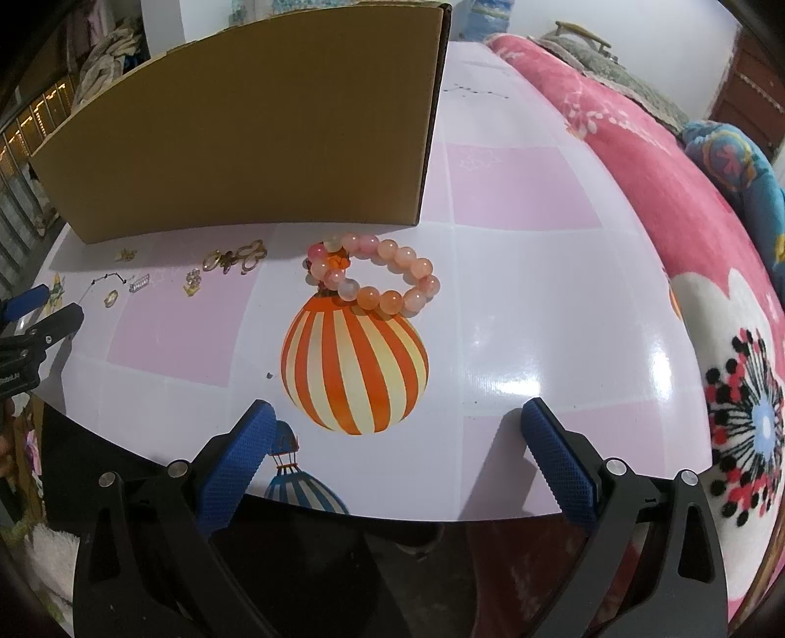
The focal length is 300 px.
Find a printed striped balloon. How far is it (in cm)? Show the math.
Position in the image: (353, 366)
Edges: (282, 348), (424, 389)
Size in pixels = sqrt((424 - 282)^2 + (389 - 348)^2) = 148 px
True size ≈ 6.1 cm
Distance from the camera = focal length * true size / size in pixels = 300 * 6.1 / 148 = 12.4 cm
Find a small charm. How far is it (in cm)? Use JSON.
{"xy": [195, 278], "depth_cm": 13.5}
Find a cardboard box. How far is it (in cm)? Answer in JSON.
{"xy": [300, 116], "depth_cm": 9.3}
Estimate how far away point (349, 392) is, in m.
0.11
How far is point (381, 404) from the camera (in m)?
0.11
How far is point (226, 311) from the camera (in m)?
0.13
